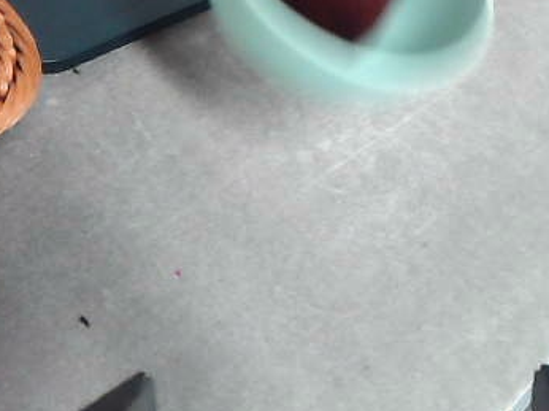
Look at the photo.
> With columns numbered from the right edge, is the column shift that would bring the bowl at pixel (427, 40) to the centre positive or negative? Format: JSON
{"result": "positive"}
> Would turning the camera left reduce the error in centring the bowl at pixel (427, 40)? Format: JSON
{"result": "no"}
